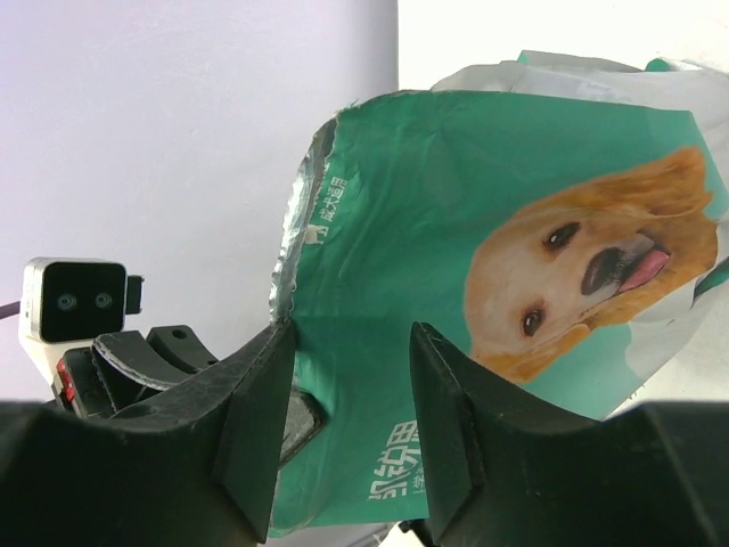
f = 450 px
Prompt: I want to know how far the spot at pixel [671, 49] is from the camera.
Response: Around 34.9 cm.

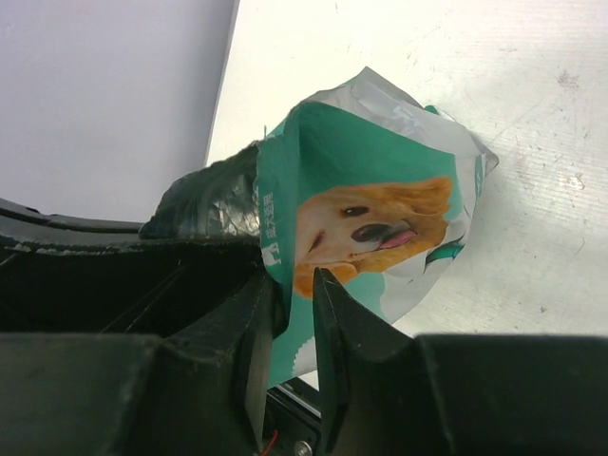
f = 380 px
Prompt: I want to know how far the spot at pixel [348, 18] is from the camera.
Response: Around 48.8 cm.

